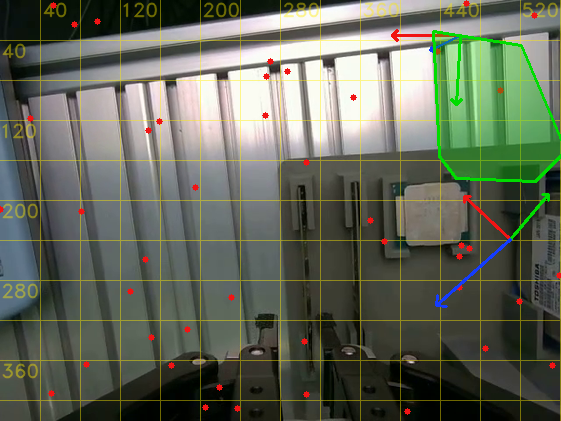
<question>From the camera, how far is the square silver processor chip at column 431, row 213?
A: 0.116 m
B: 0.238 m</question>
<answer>B: 0.238 m</answer>
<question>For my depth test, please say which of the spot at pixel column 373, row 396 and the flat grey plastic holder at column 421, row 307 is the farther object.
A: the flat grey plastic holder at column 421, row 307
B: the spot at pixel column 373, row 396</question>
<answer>A: the flat grey plastic holder at column 421, row 307</answer>
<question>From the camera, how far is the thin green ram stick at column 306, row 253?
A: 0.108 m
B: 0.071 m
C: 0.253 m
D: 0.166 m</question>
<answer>C: 0.253 m</answer>
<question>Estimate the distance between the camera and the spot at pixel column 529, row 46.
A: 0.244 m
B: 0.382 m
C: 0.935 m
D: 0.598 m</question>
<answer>A: 0.244 m</answer>
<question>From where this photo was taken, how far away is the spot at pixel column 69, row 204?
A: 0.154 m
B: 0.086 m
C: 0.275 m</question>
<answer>C: 0.275 m</answer>
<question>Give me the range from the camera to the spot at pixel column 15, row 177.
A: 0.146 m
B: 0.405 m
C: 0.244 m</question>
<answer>C: 0.244 m</answer>
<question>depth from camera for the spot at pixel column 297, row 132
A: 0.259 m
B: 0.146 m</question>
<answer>A: 0.259 m</answer>
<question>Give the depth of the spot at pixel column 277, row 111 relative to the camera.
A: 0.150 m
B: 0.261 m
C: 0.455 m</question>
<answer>B: 0.261 m</answer>
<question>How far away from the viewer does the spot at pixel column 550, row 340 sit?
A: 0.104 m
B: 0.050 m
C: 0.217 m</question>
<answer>C: 0.217 m</answer>
